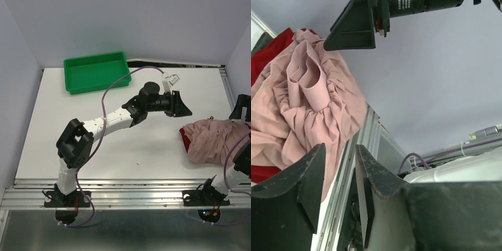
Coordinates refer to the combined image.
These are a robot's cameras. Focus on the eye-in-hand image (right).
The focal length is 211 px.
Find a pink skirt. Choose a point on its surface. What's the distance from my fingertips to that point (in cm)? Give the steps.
Where the fingertips would meet: pixel (339, 148), depth ≈ 14.9 cm
Pink skirt: pixel (309, 106), depth ≈ 31.4 cm
Ahead = object depth - fingertip depth = 31.4 - 14.9 = 16.5 cm
Right of the fingertips ≈ -5.1 cm
Down from the fingertips ≈ -4.4 cm
Total distance = √(ahead² + right² + down²) = √(16.5² + (-5.1)² + (-4.4)²) = 17.8 cm
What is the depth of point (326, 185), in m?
0.310
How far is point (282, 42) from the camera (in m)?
0.400
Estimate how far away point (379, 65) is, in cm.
53.7
